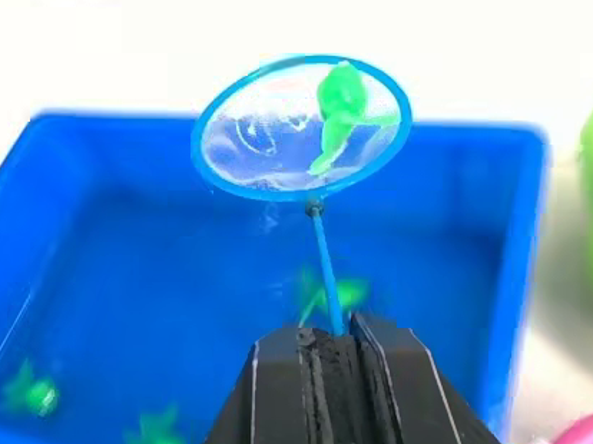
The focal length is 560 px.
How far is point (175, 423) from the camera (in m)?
0.280
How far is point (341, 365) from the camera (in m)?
0.076
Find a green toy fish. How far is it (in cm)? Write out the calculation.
Pixel: (26, 394)
Endpoints: (16, 411), (45, 378)
Apparent size = √((45 - 16)² + (411 - 378)²) = 44 px
True size ≈ 2.4 cm
Depth = focal length · true size / apparent size = 560 · 2.4 / 44 = 30.5 cm
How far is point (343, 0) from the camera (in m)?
0.433
